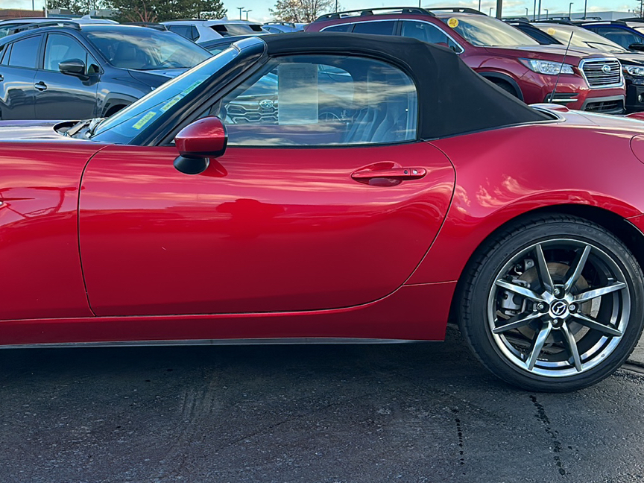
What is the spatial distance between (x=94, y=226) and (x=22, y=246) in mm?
283

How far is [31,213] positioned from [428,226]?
1497 millimetres

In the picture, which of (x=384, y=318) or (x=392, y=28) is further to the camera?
(x=392, y=28)

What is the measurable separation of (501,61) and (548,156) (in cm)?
892

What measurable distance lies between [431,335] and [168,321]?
3.44 feet

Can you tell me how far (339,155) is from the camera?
3495 mm

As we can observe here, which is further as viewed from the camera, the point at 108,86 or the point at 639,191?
the point at 108,86

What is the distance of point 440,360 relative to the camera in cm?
414

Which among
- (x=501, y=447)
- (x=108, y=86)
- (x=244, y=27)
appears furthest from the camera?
(x=244, y=27)

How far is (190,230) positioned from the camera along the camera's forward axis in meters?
3.33

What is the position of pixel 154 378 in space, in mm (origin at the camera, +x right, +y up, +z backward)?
(-705, -577, -3784)

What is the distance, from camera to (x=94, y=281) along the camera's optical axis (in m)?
3.35

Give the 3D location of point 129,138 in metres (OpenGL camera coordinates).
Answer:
(-0.77, 0.41, -3.55)

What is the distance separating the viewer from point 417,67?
369cm

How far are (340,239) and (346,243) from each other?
28 mm

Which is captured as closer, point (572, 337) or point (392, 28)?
point (572, 337)

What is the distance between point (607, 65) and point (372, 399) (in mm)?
9946

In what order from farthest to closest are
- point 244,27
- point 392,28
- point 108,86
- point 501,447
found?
point 244,27
point 392,28
point 108,86
point 501,447

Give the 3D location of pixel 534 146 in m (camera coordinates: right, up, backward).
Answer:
(0.83, 0.38, -3.67)

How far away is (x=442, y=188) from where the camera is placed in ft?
11.5

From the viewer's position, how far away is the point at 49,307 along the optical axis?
11.1 feet

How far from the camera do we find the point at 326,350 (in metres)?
4.24

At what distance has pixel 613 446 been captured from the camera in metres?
3.31
